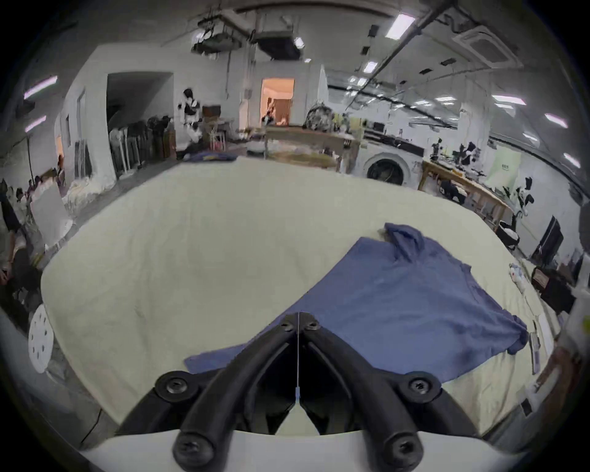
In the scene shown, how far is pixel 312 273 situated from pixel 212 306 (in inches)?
7.40

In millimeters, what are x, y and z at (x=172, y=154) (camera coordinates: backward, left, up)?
(-3476, 3154, 2114)

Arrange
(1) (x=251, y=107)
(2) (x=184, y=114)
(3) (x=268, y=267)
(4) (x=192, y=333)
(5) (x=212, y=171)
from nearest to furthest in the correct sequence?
(4) (x=192, y=333) → (3) (x=268, y=267) → (5) (x=212, y=171) → (2) (x=184, y=114) → (1) (x=251, y=107)

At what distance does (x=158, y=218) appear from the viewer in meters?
0.383

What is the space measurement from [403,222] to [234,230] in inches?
21.07

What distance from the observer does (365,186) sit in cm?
78.4

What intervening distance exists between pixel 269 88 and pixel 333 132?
5633 mm

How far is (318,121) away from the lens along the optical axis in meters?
1.357

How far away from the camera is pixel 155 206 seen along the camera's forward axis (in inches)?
16.84

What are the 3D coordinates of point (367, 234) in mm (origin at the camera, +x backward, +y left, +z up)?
(-448, -196, 5)

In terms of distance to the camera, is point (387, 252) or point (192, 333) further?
point (387, 252)

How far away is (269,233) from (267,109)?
678.5 cm

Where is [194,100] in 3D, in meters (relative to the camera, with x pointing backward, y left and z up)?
(-2.354, 1.980, 2.669)

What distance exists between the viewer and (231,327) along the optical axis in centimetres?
21.9

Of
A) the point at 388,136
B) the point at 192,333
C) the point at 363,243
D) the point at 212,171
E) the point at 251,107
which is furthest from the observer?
the point at 251,107

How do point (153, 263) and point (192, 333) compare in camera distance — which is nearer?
point (192, 333)

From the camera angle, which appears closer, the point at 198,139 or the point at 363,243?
the point at 363,243

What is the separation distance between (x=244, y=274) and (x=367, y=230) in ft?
1.144

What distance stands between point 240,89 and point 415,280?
6427 millimetres

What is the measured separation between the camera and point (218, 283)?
10.73 inches

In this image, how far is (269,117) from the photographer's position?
2.938 m

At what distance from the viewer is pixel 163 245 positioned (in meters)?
0.313

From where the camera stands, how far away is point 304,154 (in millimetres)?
1834
